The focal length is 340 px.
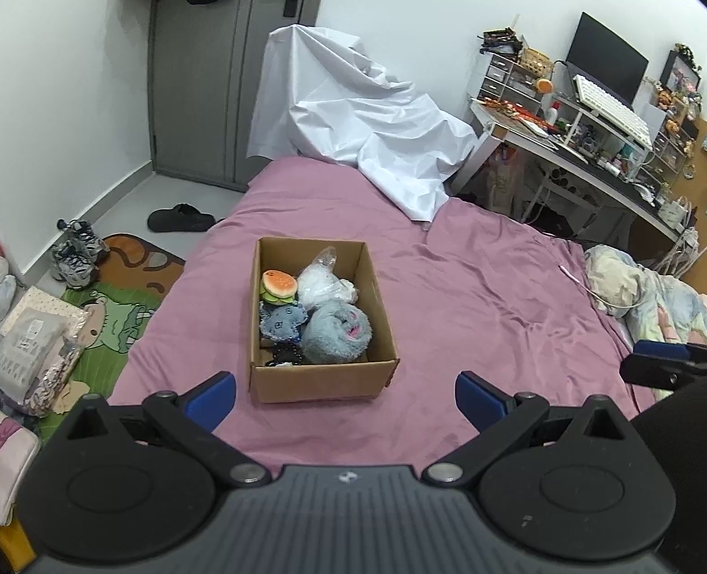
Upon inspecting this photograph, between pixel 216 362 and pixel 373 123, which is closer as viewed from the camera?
pixel 216 362

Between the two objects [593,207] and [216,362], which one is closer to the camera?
[216,362]

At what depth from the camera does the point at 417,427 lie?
1.296ft

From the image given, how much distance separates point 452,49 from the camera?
3.115ft

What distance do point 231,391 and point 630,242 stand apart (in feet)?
5.633

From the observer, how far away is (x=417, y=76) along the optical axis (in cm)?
104.7

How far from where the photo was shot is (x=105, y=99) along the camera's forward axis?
95.5 cm

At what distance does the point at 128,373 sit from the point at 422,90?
123.7 centimetres

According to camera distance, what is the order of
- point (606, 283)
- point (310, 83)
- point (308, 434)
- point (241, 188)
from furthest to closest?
1. point (241, 188)
2. point (310, 83)
3. point (606, 283)
4. point (308, 434)

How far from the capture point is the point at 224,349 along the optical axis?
1.373 feet

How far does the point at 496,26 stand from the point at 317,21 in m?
0.648

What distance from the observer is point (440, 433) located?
1.282 ft

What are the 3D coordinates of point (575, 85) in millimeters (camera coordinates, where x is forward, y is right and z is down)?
(785, 741, -673)

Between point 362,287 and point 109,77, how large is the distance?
1414 millimetres

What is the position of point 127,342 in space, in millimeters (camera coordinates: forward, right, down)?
(842, -682, 164)

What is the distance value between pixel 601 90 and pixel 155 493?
1.337m

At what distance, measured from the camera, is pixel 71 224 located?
93.2 cm

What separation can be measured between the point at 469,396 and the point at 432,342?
38.6cm

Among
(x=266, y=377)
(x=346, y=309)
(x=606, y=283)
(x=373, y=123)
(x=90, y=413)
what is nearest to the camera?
(x=90, y=413)

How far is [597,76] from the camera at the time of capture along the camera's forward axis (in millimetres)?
814

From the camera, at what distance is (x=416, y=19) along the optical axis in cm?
89.7

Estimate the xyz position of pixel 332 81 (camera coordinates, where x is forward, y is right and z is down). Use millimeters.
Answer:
(856, -60, -605)

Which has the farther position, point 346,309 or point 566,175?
point 566,175
